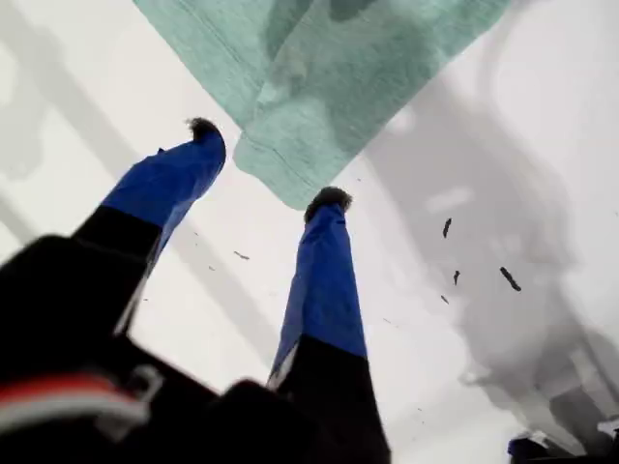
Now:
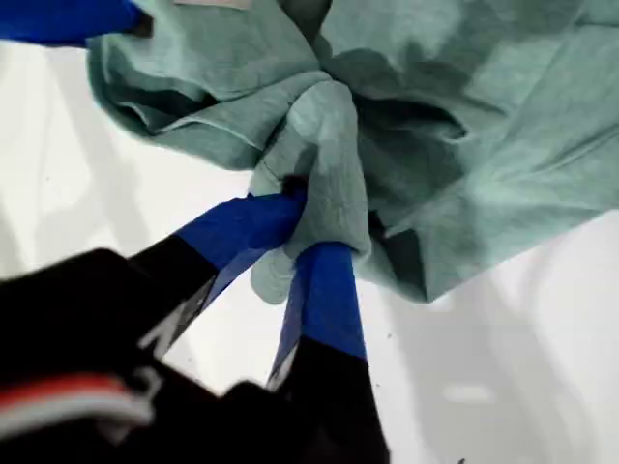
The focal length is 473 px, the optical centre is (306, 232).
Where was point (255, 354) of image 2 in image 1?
[230, 195]
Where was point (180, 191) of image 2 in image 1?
[91, 36]
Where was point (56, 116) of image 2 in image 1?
out of view
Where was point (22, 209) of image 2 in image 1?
out of view
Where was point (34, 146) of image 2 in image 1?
out of view
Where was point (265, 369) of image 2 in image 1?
[245, 208]
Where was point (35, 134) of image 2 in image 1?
out of view
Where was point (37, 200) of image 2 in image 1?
out of view
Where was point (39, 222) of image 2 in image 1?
out of view
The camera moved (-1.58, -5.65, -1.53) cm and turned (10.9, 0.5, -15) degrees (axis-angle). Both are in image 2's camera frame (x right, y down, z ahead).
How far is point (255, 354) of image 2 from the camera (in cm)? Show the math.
Match in image 1: (230, 195)
Lens distortion: small
Corrected for the turn = (230, 195) rotated by (-10.9, -0.5, 15) degrees = (226, 265)
Shift in y = 265 - 354 = -89 px
Pixels from centre = 265 - 232 = 33 px
Depth = (focal length * move down - pixels from centre * move ahead) / shift = (473 * (-5.65) - 33 * (-1.53)) / (-89) = (-2672.45 - (-50.49)) / (-89) = -2621.96 / (-89) = 29.5 cm
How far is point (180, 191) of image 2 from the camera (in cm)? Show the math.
Match in image 1: (91, 36)
Lens distortion: small
Corrected for the turn = (91, 36) rotated by (-10.9, -0.5, 15) degrees = (144, 88)
Shift in y = 88 - 191 = -103 px
Pixels from centre = 88 - 232 = -144 px
Depth = (focal length * move down - pixels from centre * move ahead) / shift = (473 * (-5.65) - (-144) * (-1.53)) / (-103) = (-2672.45 - 220.32) / (-103) = -2892.77 / (-103) = 28.1 cm
